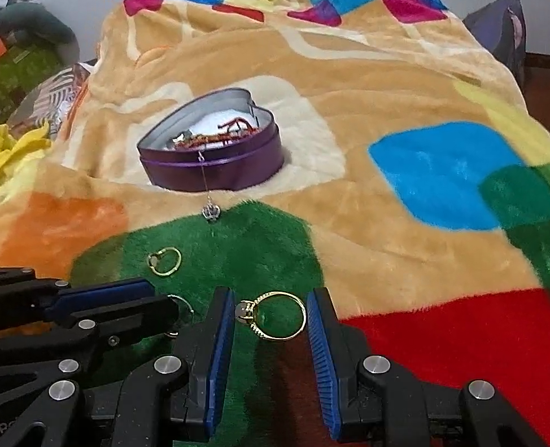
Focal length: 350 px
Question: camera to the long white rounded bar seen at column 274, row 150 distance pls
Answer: I don't see the long white rounded bar anywhere in the frame.

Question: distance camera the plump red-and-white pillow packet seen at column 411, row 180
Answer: I can't tell, because I don't see any plump red-and-white pillow packet.

